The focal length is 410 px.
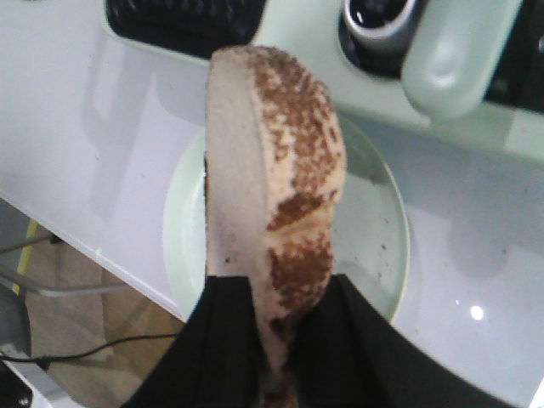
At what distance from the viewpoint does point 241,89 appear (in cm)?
9.6

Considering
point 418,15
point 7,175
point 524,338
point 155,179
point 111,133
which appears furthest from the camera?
point 7,175

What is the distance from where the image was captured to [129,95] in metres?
0.358

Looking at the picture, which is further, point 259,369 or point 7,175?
point 7,175

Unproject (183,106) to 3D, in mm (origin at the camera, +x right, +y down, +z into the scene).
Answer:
(-73, -70, 329)

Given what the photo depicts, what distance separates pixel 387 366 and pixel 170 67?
0.309 m

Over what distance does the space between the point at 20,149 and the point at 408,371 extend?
1.541ft

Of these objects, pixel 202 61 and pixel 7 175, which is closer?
pixel 202 61

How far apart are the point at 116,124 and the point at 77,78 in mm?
69

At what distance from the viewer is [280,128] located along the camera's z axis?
0.085 m

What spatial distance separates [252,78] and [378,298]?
0.606ft

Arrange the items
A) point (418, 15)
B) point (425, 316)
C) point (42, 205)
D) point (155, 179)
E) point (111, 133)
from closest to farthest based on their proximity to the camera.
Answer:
point (418, 15)
point (425, 316)
point (155, 179)
point (111, 133)
point (42, 205)

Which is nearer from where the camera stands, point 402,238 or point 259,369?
point 259,369

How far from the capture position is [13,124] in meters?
0.444

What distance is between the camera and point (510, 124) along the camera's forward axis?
0.552ft

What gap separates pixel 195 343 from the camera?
0.276 ft

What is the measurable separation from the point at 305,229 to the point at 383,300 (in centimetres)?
16.8

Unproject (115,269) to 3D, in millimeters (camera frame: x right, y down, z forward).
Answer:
(-140, 65, 365)

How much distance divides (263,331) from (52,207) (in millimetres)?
382

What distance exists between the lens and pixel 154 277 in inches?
13.49

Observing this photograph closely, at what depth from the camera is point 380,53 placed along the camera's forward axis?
0.577ft

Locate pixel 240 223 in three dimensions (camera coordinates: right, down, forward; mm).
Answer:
(-9, 7, 107)

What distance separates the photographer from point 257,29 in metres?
0.224
